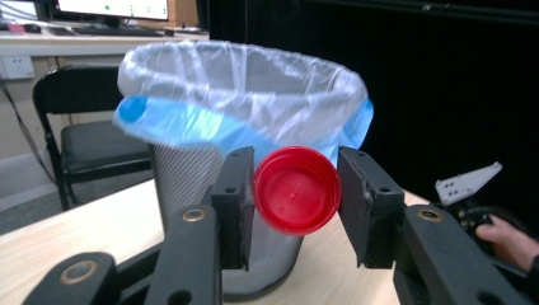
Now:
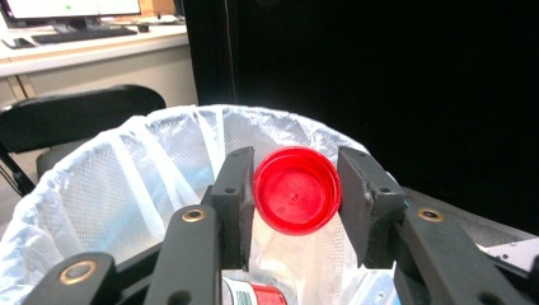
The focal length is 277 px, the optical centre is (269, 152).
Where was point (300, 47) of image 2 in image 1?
hidden
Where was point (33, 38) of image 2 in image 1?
[74, 29]
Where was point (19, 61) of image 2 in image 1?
[61, 45]
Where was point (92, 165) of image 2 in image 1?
[159, 58]
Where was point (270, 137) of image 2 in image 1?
[279, 70]
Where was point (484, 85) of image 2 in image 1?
[470, 102]
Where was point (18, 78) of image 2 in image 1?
[57, 59]
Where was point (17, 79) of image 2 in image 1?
[55, 60]
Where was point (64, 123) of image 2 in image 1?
[98, 92]
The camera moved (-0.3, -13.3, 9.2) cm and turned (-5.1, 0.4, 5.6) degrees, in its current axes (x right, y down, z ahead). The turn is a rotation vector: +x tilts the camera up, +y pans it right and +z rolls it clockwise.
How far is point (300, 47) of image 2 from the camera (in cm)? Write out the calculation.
Same point in image 1: hidden, so can't triangulate
Depth ≈ 133.5 cm
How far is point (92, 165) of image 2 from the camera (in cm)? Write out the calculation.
Same point in image 1: (159, 58)
Lens distortion: small
With the camera's turn undone = (159, 58) rotated by (5.1, -0.4, -5.6) degrees = (143, 41)
Parallax in y = 41 - 165 = -124 px
Pixels from centre = 41 - 152 = -111 px
Depth = (focal length × move down - pixels from centre × move ahead) / parallax = (277 × (-13.3) - (-111) × 9.2) / (-124) = (-3684.1 - (-1021.2)) / (-124) = -2662.9 / (-124) = 21.5 cm
